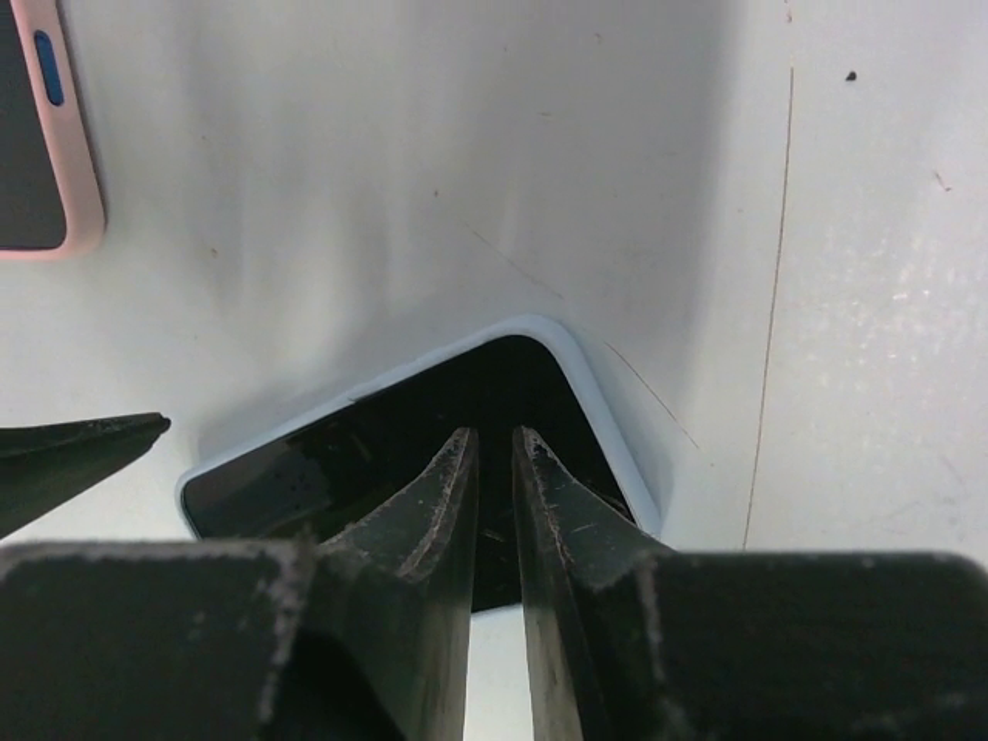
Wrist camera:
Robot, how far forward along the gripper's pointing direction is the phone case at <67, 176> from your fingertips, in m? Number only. 0.076
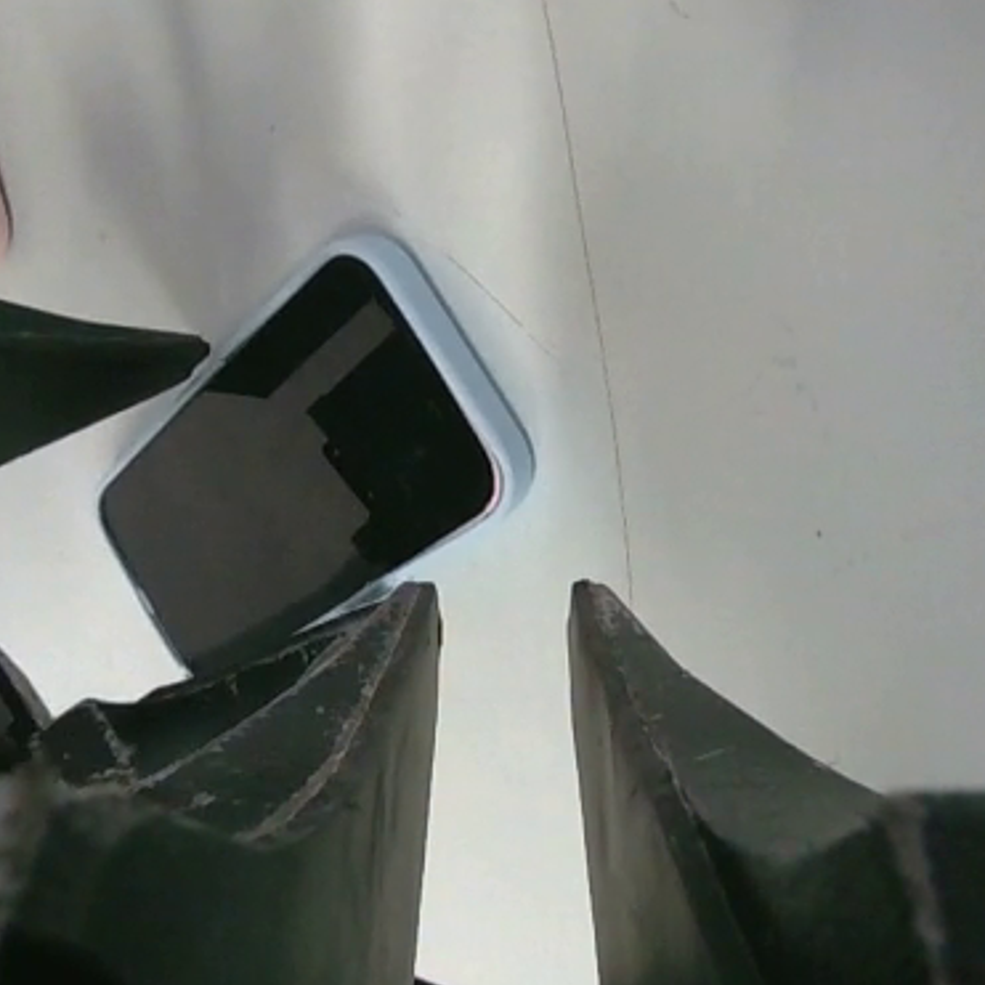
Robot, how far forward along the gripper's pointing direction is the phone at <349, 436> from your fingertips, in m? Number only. 0.088
